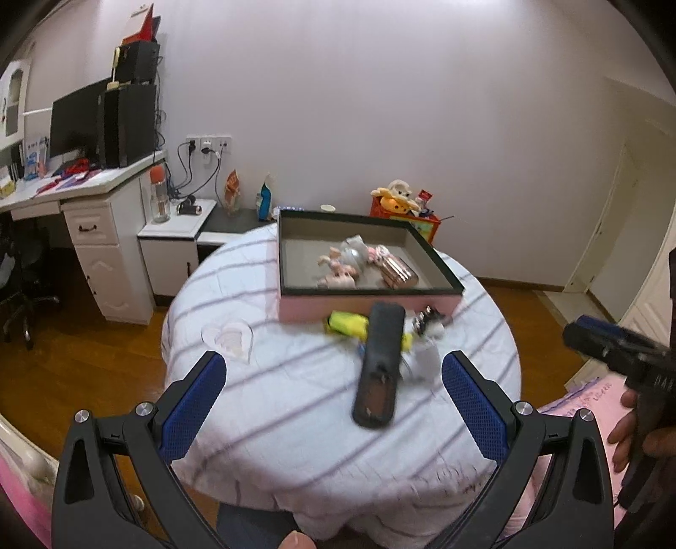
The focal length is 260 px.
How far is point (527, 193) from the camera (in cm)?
145.6
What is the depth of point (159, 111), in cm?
90.8
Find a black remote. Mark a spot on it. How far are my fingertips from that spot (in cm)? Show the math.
Where the fingertips would meet: at (331, 345), depth ≈ 13.1 cm
Black remote: at (376, 391), depth ≈ 25.4 cm
Forward = object depth − fingertip depth = 25.4 − 13.1 = 12.3 cm
Right of the fingertips ≈ 4.7 cm
Down from the fingertips ≈ 8.5 cm
Distance = √(forward² + right² + down²) = √(12.3² + 4.7² + 8.5²) = 15.7 cm
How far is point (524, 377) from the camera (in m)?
1.190
